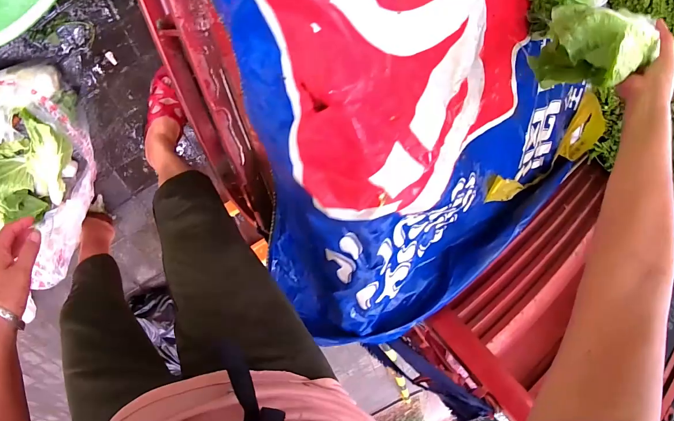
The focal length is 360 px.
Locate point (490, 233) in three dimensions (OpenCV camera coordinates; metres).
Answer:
(0.303, 0.046, 0.653)

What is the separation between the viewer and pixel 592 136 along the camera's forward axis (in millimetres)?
673

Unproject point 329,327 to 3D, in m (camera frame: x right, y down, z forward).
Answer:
(-0.011, 0.209, 0.615)

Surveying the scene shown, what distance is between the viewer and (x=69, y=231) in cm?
56.5

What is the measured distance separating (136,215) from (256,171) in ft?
1.50

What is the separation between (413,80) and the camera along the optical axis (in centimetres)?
33.7

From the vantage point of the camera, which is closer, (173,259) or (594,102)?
(173,259)

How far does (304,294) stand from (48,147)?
0.62m

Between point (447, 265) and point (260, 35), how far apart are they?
0.49m

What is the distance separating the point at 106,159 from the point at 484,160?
32.76 inches

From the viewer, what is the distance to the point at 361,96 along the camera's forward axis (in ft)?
0.96

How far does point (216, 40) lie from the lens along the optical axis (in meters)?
0.46

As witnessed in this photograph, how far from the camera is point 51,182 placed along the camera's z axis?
2.009ft

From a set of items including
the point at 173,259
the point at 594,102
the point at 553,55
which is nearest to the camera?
the point at 553,55

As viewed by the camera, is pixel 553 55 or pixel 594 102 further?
pixel 594 102

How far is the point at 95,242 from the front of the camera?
70.6 cm

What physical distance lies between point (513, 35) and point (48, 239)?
0.99 metres

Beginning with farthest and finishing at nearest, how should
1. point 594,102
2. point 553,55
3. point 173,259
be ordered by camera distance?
point 594,102 → point 173,259 → point 553,55

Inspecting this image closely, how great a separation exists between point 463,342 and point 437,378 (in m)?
0.08

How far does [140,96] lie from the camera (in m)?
0.69

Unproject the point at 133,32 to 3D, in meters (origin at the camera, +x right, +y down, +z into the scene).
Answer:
(-0.426, -0.382, 0.596)

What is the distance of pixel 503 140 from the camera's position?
1.793ft
